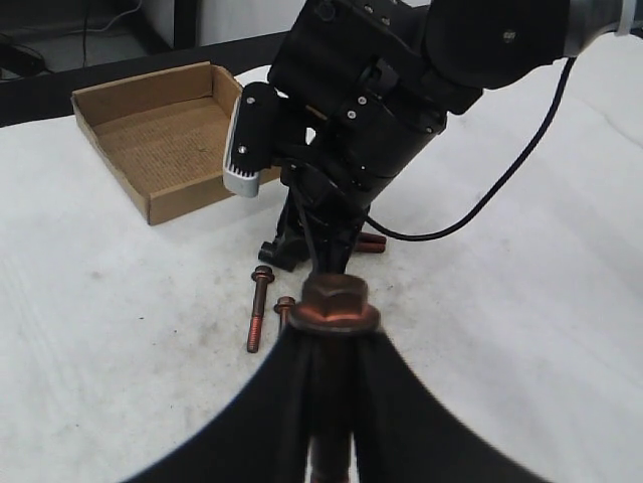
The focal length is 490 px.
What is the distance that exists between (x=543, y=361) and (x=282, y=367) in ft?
1.395

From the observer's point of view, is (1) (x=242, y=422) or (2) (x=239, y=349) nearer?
(1) (x=242, y=422)

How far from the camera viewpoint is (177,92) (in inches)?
21.67

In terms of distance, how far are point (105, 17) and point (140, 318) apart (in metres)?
1.773

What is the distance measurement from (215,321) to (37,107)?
0.303 meters

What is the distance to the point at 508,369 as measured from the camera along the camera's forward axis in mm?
436

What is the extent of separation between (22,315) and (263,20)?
106.6cm

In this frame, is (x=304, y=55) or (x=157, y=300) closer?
(x=304, y=55)

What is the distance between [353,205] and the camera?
1.146 feet

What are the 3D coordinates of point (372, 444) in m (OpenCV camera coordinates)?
(0.008, 0.038, 0.085)

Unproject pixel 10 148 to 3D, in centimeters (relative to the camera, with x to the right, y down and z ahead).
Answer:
(-28.8, -6.6, 46.3)

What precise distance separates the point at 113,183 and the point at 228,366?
21.0 centimetres

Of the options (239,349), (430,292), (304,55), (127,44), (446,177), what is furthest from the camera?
(127,44)

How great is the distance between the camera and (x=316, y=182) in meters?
0.341

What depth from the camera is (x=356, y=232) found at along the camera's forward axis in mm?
363

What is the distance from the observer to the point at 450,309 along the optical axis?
46.4cm

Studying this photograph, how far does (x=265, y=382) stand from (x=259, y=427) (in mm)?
14

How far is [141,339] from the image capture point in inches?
14.76

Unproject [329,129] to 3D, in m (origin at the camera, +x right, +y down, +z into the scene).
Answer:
(0.004, -0.059, 0.325)

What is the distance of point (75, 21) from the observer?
1780 millimetres

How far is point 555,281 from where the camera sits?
1.707 ft

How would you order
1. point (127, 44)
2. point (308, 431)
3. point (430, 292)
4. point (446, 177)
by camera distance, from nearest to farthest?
point (308, 431)
point (430, 292)
point (446, 177)
point (127, 44)

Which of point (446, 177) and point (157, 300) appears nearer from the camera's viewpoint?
point (157, 300)
